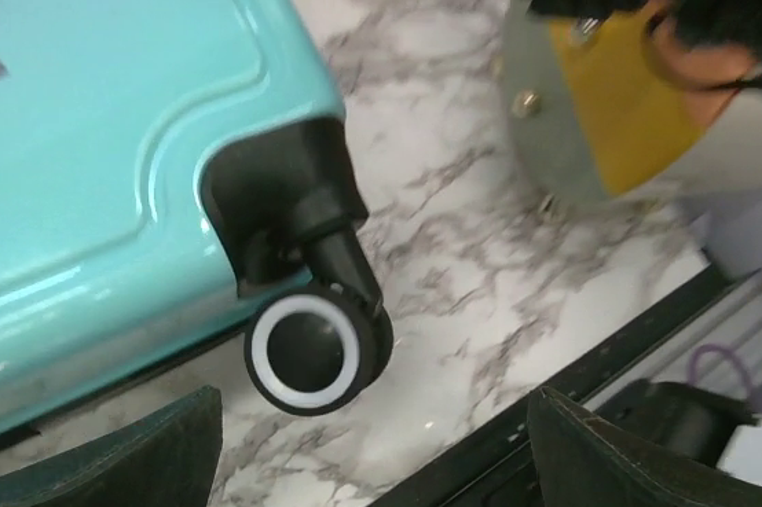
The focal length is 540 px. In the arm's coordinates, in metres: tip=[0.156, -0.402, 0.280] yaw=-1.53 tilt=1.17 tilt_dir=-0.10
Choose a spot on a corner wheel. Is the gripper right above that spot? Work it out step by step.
Corner wheel: pixel (317, 351)
Spot straight below the gripper: (276, 451)
Offset right in the image ≈ -0.006 m, ignoring height (the point only appears right of the landing spot because of the viewpoint)
Offset up in the image ≈ 0.029 m
Image right, in the arm's axes = (cos(yaw), sin(yaw)) = (cos(-1.53), sin(-1.53)) = (0.041, -0.999)
Image up, in the arm's axes = (-sin(yaw), cos(yaw)) = (0.999, 0.041)
Move = offset right · image right + offset up · image up = -0.006 · (0.041, -0.999) + 0.029 · (0.999, 0.041) = (0.029, 0.007) m
New position = tip + move = (0.156, -0.402) + (0.029, 0.007) = (0.185, -0.395) m
Length of the move = √(0.029² + 0.007²) = 0.030 m
Lined up (within 0.02 m)? 0.030 ≥ 0.02, so no
